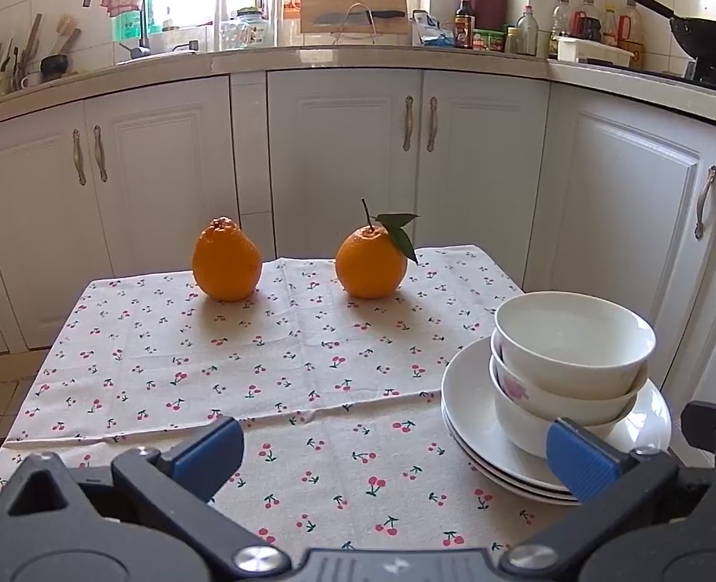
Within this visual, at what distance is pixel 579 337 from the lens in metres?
0.307

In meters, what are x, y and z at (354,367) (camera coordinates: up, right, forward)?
(-0.070, -0.004, 0.428)

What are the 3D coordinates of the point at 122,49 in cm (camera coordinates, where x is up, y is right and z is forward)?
(78.5, -77.9, 123.4)

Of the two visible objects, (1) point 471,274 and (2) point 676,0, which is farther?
(2) point 676,0

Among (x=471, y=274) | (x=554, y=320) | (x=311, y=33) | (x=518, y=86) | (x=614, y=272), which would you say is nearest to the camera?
(x=554, y=320)

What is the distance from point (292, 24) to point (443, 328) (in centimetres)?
127.1

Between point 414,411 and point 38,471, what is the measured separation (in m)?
0.329

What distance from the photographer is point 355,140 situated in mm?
1122

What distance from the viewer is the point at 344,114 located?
108.6cm

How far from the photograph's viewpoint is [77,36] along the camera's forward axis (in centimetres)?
119.6

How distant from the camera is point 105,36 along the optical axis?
1.231 metres

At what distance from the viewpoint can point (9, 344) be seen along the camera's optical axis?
115.8 centimetres

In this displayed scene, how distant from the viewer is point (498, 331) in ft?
0.894

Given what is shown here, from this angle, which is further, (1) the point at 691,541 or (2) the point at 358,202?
(2) the point at 358,202

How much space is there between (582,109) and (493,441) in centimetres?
101.2

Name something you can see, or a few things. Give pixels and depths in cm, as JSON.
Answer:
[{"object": "cherry-print tablecloth", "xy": [289, 366], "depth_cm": 42.9}]

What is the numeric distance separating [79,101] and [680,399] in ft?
4.989

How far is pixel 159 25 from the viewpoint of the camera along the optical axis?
51.41 inches
